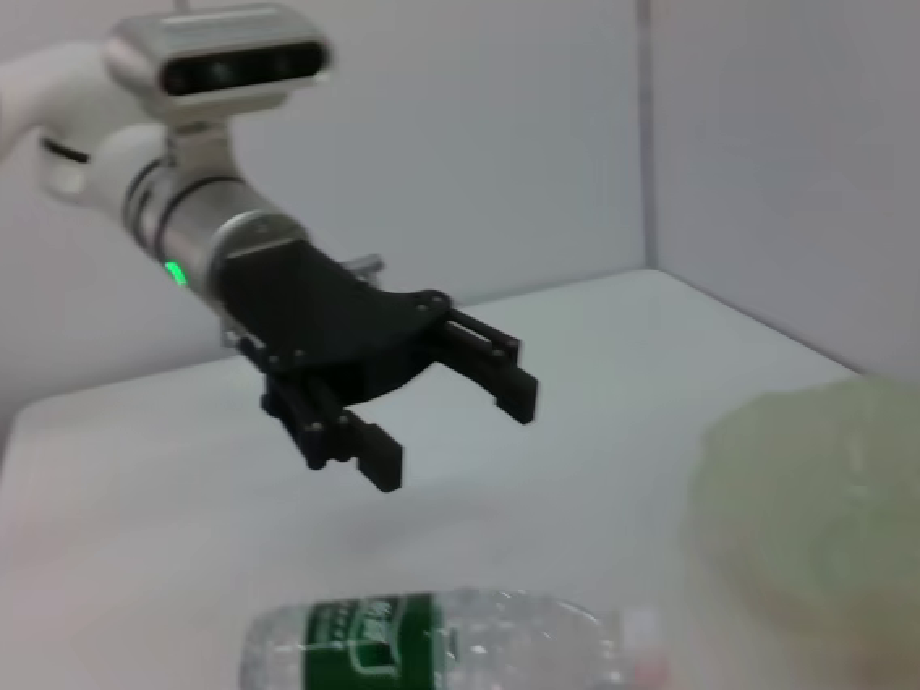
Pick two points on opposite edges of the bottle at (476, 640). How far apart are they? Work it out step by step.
Real span ≈ 15.4 cm
Edges: (245, 640), (609, 640)
Span in the image = 609 − 245 = 364 px
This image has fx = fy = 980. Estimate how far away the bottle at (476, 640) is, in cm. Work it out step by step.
Depth = focal length × real span ÷ span in the image = 980 × 15.4 ÷ 364 = 41.5 cm
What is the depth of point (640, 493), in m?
0.597
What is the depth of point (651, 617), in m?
0.416
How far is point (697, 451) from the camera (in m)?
0.639
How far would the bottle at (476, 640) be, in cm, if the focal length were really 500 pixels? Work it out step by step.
Depth = focal length × real span ÷ span in the image = 500 × 15.4 ÷ 364 = 21.2 cm
